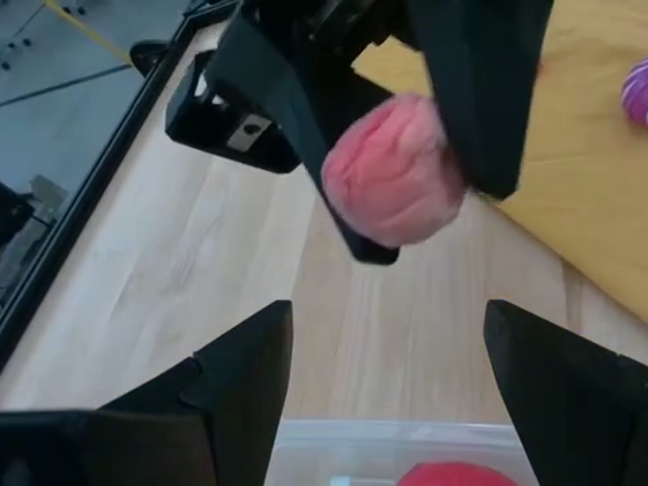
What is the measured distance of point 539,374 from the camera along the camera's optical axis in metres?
0.08

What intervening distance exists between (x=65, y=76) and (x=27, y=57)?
1089 mm

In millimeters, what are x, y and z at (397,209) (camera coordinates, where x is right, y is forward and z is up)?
(13, 79, 6)

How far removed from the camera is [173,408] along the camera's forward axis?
0.06 m

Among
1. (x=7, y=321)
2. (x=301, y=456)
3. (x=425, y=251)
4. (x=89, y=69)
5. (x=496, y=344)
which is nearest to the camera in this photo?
(x=496, y=344)

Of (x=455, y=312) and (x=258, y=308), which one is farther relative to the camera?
(x=258, y=308)

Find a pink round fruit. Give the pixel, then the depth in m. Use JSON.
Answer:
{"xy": [393, 188], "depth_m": 0.077}

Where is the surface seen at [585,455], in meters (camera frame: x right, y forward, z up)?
(0.042, 0.066, -0.034)

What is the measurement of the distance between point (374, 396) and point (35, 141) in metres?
3.32

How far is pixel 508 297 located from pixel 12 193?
2538mm

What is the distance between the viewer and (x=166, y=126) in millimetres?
166

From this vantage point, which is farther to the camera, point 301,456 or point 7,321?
point 7,321

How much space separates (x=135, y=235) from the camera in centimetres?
46.6

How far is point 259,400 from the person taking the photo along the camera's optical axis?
81 mm

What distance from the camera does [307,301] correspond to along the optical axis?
0.32 metres

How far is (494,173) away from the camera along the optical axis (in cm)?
7.5

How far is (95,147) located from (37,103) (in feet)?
4.03

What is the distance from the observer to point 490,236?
0.29m
